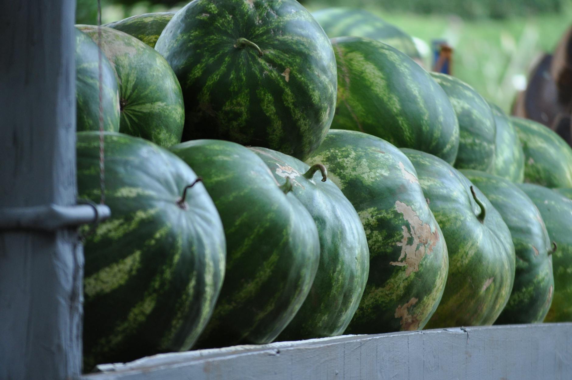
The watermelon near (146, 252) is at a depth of 4.1 ft.
